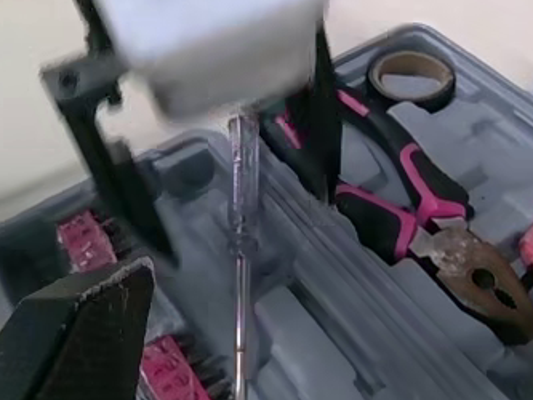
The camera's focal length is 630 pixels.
**Question:** How much is the width of the tape roll located at <415, 77>? (in centimeters)
**Answer:** 4.3 centimetres

**Question:** Say the depth of the tape roll located at <415, 77>. (in centimeters)
**Answer:** 32.0 centimetres

